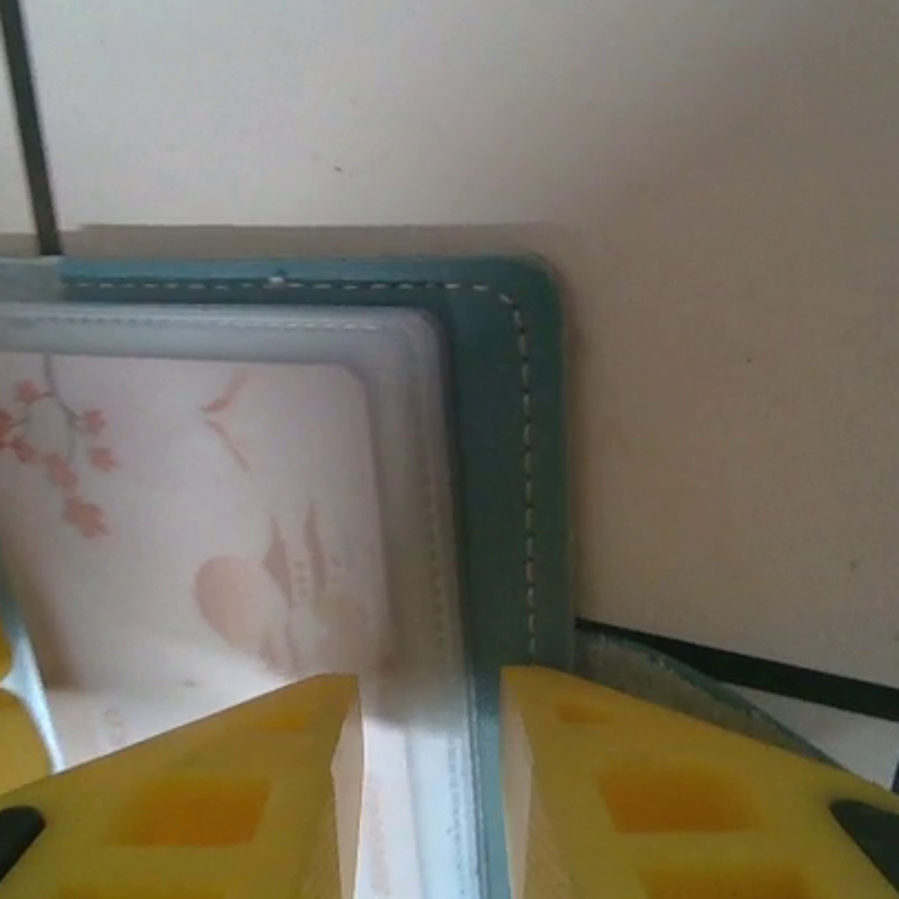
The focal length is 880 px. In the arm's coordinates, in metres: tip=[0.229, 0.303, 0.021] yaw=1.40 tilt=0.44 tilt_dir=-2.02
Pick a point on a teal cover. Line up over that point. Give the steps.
Teal cover: pixel (513, 453)
Where the gripper would land: (446, 689)
Error right in the image ≈ 0.006 m
Error up in the image ≈ 0.028 m
Image right, in the arm's axes = (cos(yaw), sin(yaw)) = (cos(1.40), sin(1.40)) = (0.170, 0.985)
Image up, in the arm's axes = (-sin(yaw), cos(yaw)) = (-0.985, 0.170)
Move = error right × image right + error up × image up = 0.006 × (0.170, 0.985) + 0.028 × (-0.985, 0.170) = (-0.027, 0.011) m
New position = tip + move = (0.229, 0.303) + (-0.027, 0.011) = (0.202, 0.314) m
Length of the move = √((-0.027)² + 0.011²) = 0.029 m
Lined up before moving (within 0.02 m)? 0.029 ≥ 0.02, so no
